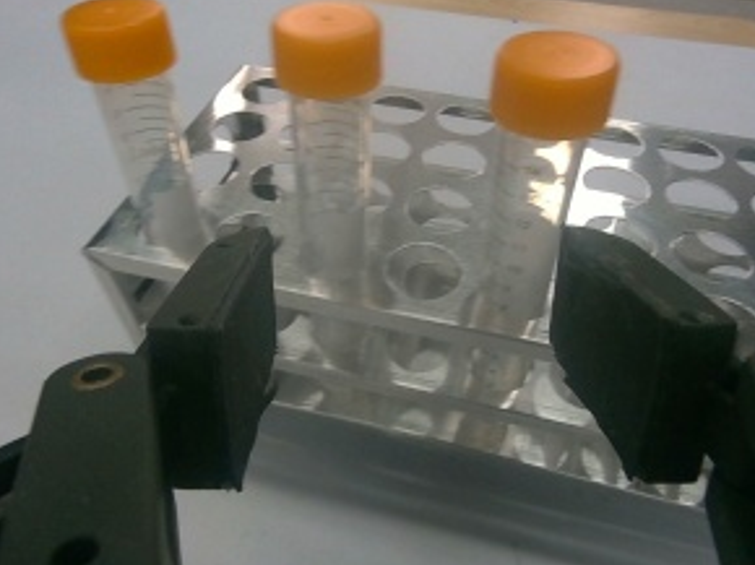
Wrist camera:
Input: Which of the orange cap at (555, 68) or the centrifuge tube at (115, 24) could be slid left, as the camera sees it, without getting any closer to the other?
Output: The centrifuge tube.
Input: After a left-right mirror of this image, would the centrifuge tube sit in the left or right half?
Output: Right.
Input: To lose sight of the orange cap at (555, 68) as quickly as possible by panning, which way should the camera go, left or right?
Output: Left.
